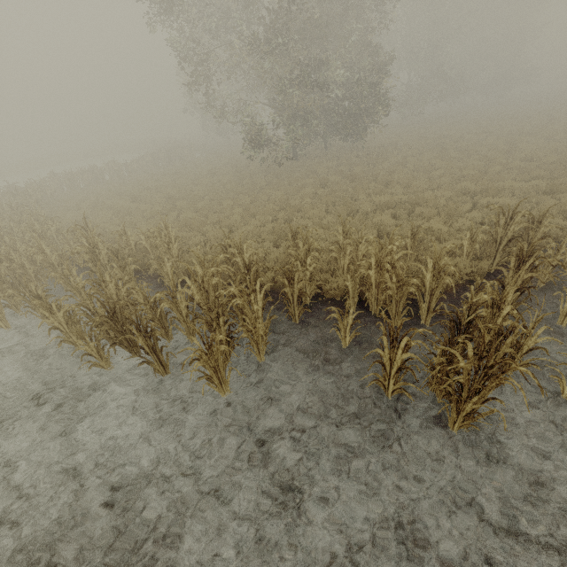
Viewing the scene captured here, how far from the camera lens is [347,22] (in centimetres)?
1842

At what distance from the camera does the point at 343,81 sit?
16.6 metres

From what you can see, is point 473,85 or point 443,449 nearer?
point 443,449

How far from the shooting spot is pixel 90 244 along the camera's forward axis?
8945mm

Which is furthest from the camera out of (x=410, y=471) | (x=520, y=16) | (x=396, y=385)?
(x=520, y=16)

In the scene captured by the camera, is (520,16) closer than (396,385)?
No

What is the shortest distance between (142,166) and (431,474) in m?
33.6

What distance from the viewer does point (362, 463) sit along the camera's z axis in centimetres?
424

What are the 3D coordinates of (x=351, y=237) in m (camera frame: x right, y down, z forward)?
(1.87, -1.26, 7.84)

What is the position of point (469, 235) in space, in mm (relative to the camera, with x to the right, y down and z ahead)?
(4667, -1214, 7129)

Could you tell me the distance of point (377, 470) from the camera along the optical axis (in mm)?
4141

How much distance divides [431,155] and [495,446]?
61.0ft

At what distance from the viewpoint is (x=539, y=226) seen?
7.03m

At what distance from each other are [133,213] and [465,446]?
1772 centimetres

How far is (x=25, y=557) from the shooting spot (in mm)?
3828

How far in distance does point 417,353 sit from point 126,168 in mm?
31578

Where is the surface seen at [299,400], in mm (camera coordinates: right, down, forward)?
(303, 2154, 5242)

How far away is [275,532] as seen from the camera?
12.2 ft

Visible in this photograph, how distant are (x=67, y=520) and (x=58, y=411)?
231 centimetres

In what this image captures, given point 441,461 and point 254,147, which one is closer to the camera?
point 441,461

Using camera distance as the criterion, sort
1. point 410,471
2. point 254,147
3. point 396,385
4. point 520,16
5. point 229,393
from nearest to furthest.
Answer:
point 410,471
point 396,385
point 229,393
point 254,147
point 520,16
